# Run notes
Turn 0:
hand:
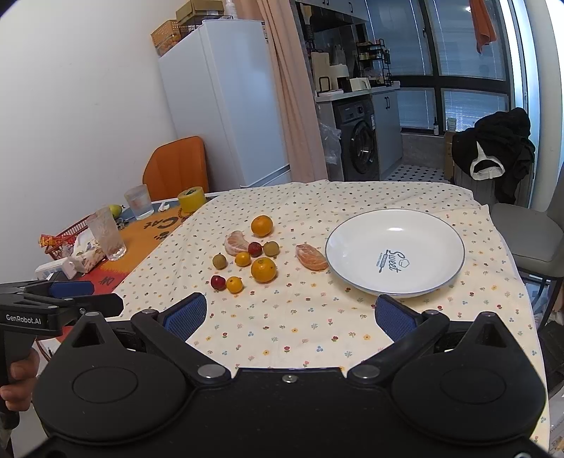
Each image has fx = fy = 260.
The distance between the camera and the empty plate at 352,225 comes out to 434 millimeters.
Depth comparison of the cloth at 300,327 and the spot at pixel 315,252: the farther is the spot at pixel 315,252.
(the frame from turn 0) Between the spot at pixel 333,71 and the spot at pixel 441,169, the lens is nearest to the spot at pixel 333,71.
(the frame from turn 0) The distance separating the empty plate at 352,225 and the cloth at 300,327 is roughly 201 millimeters.
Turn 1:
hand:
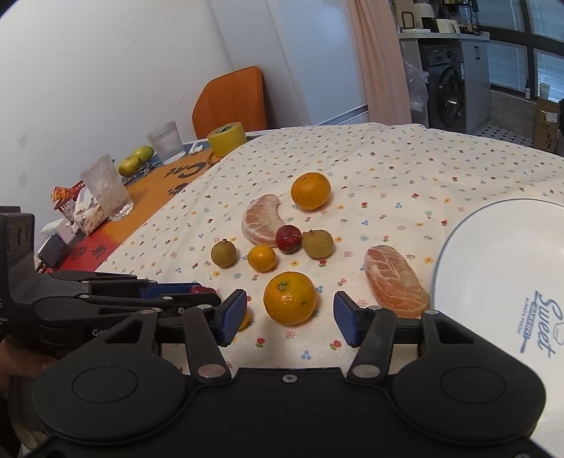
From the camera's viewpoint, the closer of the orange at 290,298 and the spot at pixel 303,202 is the orange at 290,298.
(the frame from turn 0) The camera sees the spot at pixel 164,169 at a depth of 1337 millimeters.
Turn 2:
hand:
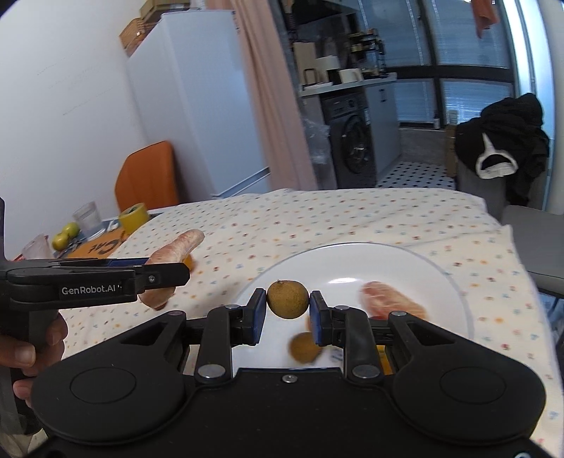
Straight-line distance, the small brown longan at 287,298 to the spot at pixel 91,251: 681 millimeters.
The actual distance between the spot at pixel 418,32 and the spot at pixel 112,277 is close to 2887 millimeters.
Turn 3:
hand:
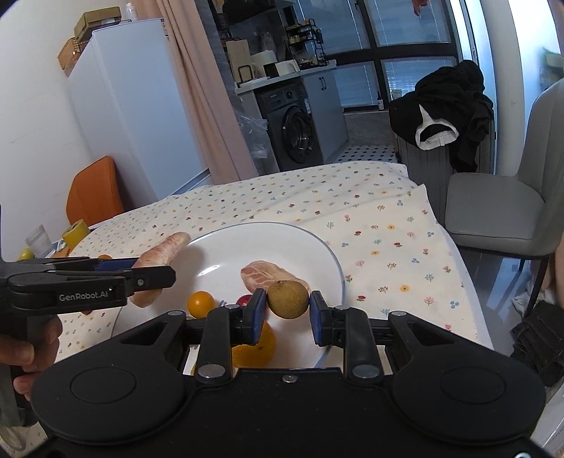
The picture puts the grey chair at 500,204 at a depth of 666 millimeters.
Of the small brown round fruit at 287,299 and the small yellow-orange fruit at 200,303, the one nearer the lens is the small brown round fruit.
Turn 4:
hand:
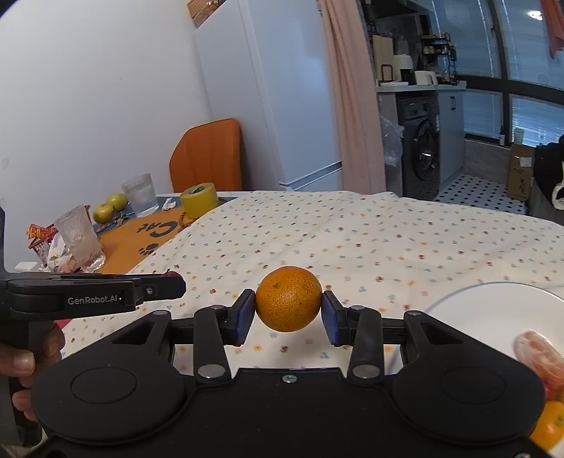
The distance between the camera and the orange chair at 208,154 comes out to 1162 millimeters.
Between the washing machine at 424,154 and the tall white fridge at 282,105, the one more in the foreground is the tall white fridge.
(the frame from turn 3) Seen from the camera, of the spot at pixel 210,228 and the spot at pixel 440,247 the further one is the spot at pixel 210,228.
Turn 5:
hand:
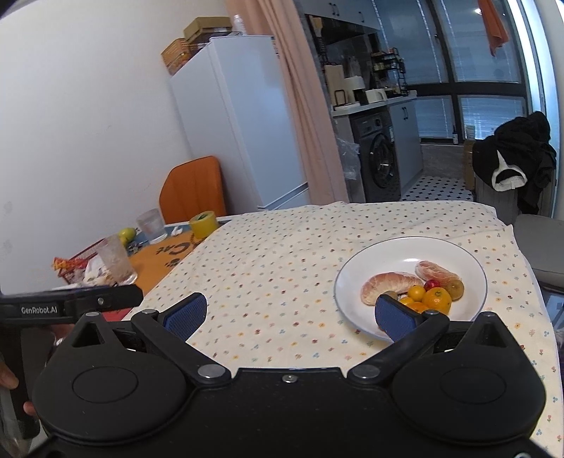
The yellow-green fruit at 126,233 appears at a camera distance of 869 millimeters.
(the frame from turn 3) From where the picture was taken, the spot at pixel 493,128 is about 740 millimeters away.
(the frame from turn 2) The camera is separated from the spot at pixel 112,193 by 1198 millimeters.
